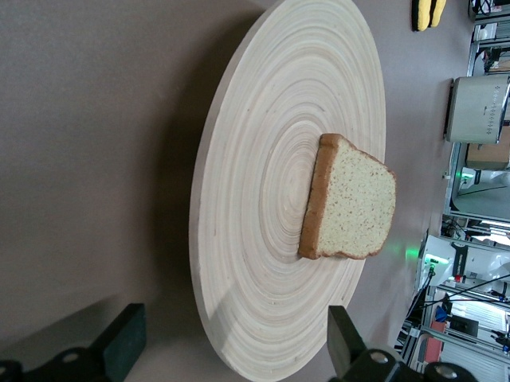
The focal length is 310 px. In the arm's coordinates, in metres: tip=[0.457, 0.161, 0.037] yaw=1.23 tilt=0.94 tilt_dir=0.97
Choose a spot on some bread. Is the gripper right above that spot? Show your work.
Bread: at (353, 192)
Going straight down, the gripper lands at: (219, 301)
Gap right in the picture ~ 0.187 m
Gap up in the picture ~ 0.017 m
Picture right, in the arm's axes = (cos(yaw), sin(yaw)) = (cos(1.23), sin(1.23)) = (0.334, 0.942)
Picture up, in the arm's axes = (-sin(yaw), cos(yaw)) = (-0.942, 0.334)
Move = gap right * picture right + gap up * picture up = 0.187 * (0.334, 0.942) + 0.017 * (-0.942, 0.334) = (0.046, 0.182) m
Goal = tip + move = (0.457, 0.161) + (0.046, 0.182) = (0.503, 0.343) m
Distance to move = sqrt(0.046**2 + 0.182**2) = 0.188 m
Lined up (within 0.02 m)? 0.188 >= 0.02, so no
